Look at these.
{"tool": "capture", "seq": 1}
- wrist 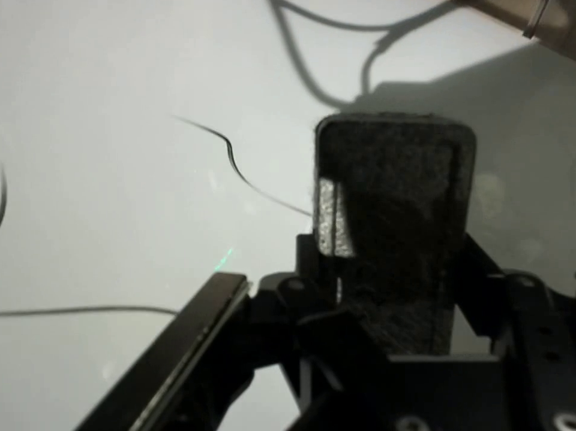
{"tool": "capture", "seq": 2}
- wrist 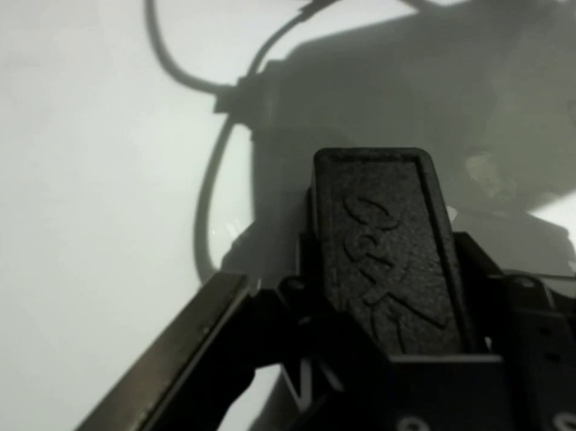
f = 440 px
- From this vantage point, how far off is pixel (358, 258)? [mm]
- About 142 mm from the camera.
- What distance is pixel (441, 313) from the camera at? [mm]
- Somewhere near 129 mm.
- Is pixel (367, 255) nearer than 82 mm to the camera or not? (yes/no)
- no
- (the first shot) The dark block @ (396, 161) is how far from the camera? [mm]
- Somewhere near 161 mm.
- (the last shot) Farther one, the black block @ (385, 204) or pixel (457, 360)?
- I'd go with the black block @ (385, 204).
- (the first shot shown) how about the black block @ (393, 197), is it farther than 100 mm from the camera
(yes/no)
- yes
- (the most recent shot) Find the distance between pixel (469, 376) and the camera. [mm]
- Around 90 mm.
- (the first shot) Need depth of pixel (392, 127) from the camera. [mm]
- Approximately 159 mm.
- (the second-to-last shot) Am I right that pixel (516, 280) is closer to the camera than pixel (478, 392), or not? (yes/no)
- no
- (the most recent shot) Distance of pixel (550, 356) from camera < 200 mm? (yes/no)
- yes
